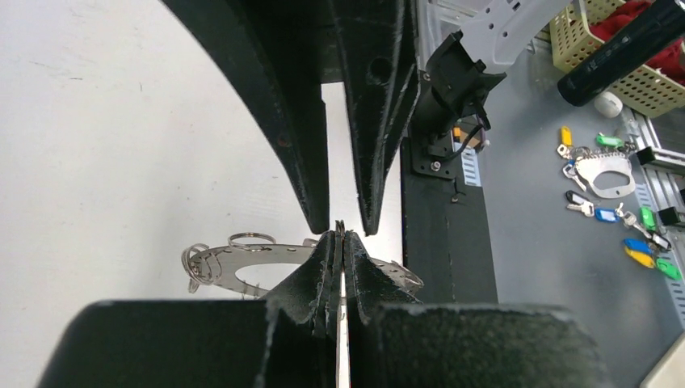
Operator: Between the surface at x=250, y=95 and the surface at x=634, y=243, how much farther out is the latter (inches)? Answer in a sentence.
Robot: The gap is 17.3 inches.
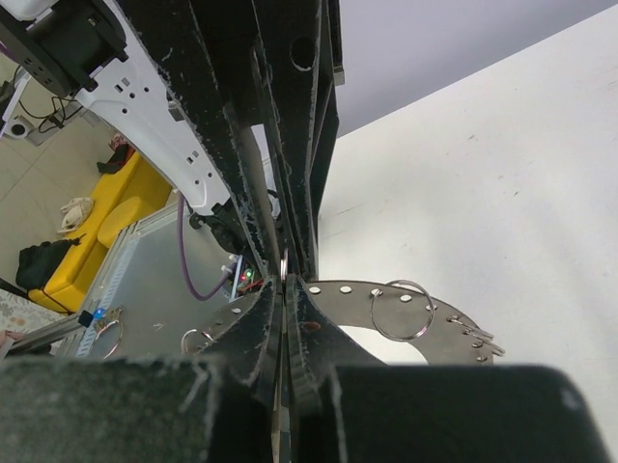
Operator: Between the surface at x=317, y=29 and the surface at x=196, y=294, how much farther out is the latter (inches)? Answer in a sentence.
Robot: The gap is 21.3 inches.
